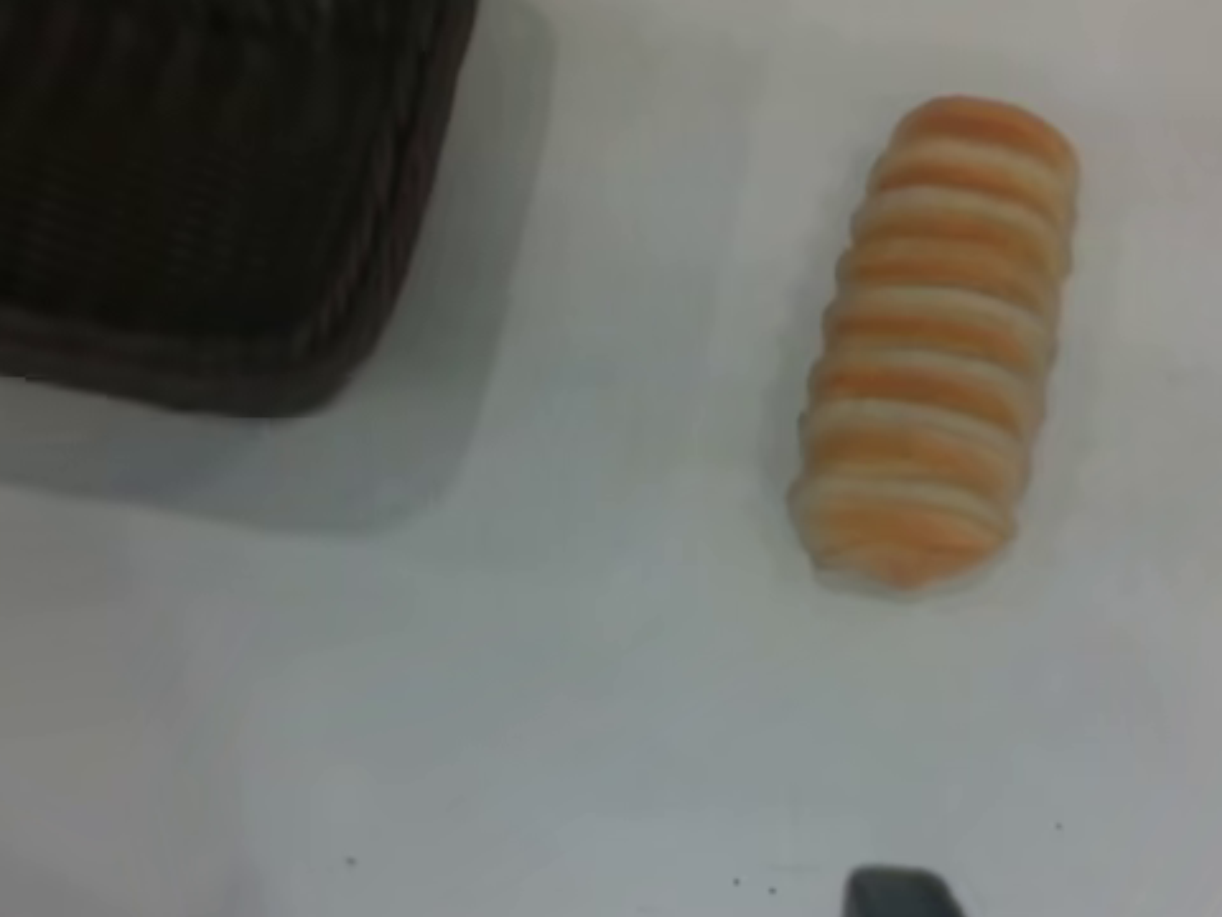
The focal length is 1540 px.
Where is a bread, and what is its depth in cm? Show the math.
Location: (920, 421)
Edge pixels: (882, 581), (996, 103)
Size in pixels = sqrt((996 - 882)^2 + (581 - 103)^2) = 491 px
True size: about 14.0 cm
Distance = focal length * true size / size in pixels = 1540 * 14.0 / 491 = 43.9 cm
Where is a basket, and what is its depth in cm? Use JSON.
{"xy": [128, 184], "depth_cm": 47.6}
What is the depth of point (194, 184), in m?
0.475
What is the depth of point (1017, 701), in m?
0.422
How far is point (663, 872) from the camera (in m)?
0.417
